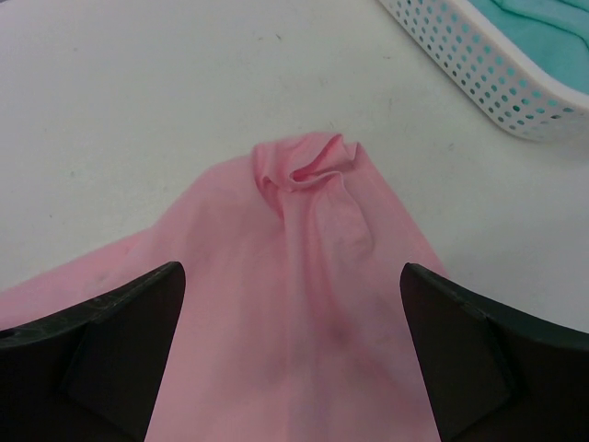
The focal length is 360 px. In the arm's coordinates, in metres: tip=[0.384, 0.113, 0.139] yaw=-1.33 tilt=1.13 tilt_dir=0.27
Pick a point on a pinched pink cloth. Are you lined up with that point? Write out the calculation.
Pinched pink cloth: at (293, 239)
Spot straight below the gripper: (299, 289)
Gap right in the image ≈ -0.005 m
Gap up in the image ≈ 0.038 m
Image right, in the arm's axes = (cos(yaw), sin(yaw)) = (cos(-1.33), sin(-1.33)) = (0.238, -0.971)
Image up, in the arm's axes = (-sin(yaw), cos(yaw)) = (0.971, 0.238)
Move = gap right * image right + gap up * image up = -0.005 * (0.238, -0.971) + 0.038 * (0.971, 0.238) = (0.036, 0.014) m
Goal = tip + move = (0.384, 0.113) + (0.036, 0.014) = (0.420, 0.127) m
Distance to move = sqrt(0.036^2 + 0.014^2) = 0.039 m
Lined up (within 0.02 m)? 0.039 >= 0.02, so no
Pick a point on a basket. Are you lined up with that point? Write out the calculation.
Basket: at (528, 103)
Spot straight below the gripper: (299, 289)
Gap right in the image ≈ 0.168 m
Gap up in the image ≈ 0.126 m
Image right, in the arm's axes = (cos(yaw), sin(yaw)) = (cos(-1.33), sin(-1.33)) = (0.238, -0.971)
Image up, in the arm's axes = (-sin(yaw), cos(yaw)) = (0.971, 0.238)
Move = gap right * image right + gap up * image up = 0.168 * (0.238, -0.971) + 0.126 * (0.971, 0.238) = (0.162, -0.133) m
Goal = tip + move = (0.384, 0.113) + (0.162, -0.133) = (0.546, -0.020) m
Distance to move = sqrt(0.162^2 + (-0.133)^2) = 0.210 m
Lined up (within 0.02 m)? 0.210 >= 0.02, so no
